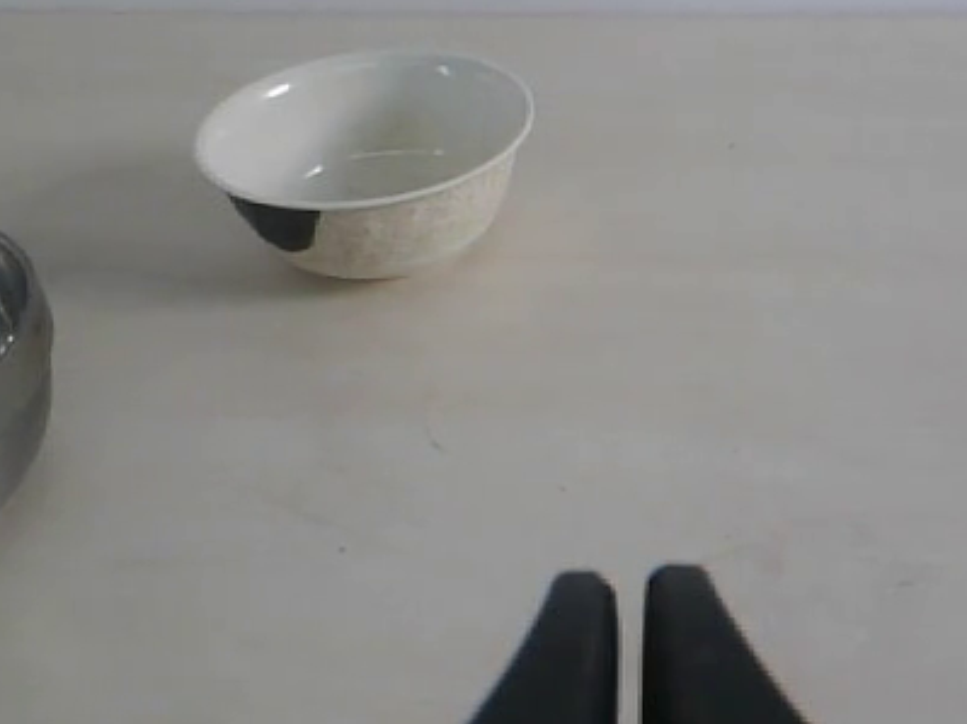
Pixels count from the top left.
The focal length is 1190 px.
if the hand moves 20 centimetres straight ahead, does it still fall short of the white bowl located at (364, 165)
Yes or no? yes
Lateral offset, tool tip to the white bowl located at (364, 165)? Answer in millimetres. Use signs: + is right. -108
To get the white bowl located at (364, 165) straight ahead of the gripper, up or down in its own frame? down
